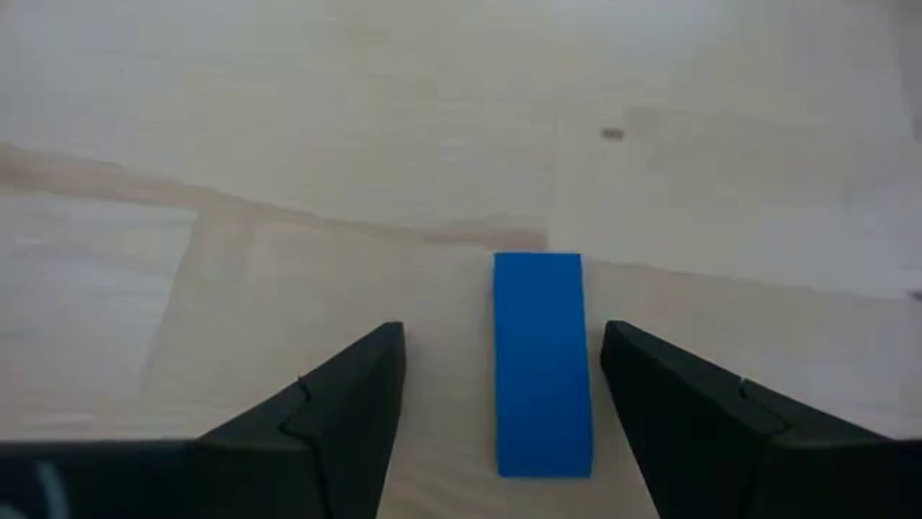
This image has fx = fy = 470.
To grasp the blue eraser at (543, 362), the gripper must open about 0.8 inches.
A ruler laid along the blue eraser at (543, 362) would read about 1.9 inches.
